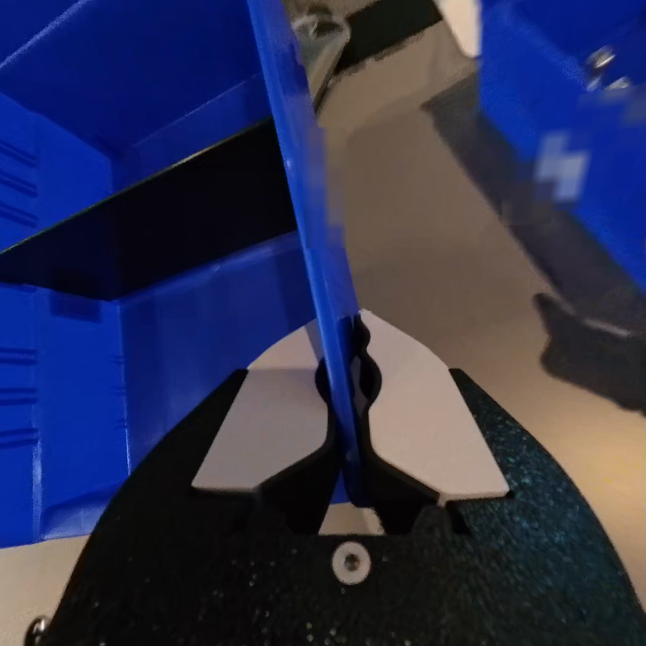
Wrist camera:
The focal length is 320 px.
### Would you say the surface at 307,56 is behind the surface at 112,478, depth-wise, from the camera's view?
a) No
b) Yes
b

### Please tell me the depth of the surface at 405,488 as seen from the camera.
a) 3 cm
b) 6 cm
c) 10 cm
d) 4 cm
b

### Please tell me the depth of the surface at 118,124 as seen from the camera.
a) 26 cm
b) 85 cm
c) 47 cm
a

